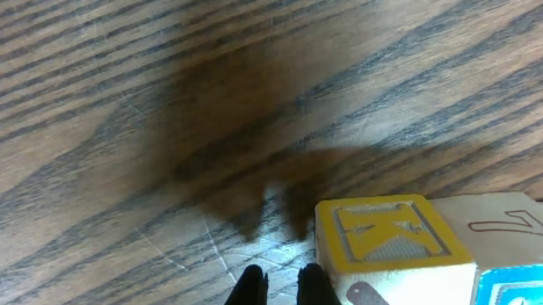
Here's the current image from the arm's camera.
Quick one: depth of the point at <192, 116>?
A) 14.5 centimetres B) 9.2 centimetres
B

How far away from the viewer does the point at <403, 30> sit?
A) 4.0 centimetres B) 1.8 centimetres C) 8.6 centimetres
C

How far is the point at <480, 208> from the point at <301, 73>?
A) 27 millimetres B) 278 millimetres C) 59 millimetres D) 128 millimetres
C

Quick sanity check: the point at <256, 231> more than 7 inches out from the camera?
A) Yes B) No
B

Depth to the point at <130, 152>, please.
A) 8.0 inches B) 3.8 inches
B

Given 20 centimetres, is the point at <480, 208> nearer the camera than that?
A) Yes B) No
A

